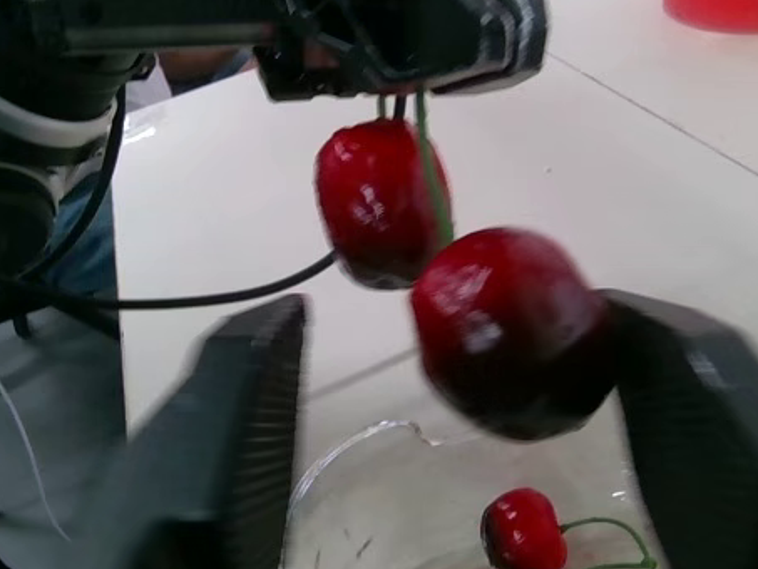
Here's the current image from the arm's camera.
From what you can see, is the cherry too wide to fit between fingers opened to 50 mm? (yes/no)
no
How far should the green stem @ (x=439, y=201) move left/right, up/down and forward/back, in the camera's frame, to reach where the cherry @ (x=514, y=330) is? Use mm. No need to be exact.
right 9, down 18, back 15
